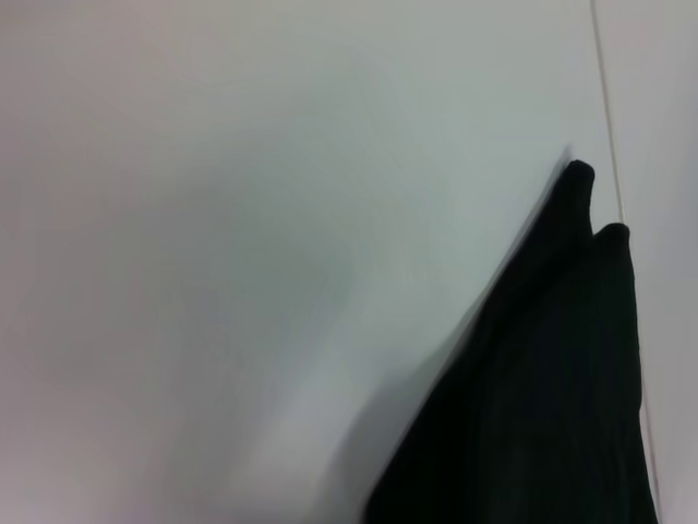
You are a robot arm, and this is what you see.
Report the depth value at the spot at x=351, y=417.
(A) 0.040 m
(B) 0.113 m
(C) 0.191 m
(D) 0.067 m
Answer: C
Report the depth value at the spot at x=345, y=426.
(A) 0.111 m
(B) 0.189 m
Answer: B
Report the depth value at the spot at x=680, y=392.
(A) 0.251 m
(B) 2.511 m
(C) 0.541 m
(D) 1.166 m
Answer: C
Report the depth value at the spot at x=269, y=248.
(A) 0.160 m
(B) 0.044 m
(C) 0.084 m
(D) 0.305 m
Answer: A
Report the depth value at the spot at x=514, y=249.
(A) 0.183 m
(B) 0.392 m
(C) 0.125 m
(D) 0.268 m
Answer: D
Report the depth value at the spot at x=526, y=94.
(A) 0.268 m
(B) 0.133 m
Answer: A
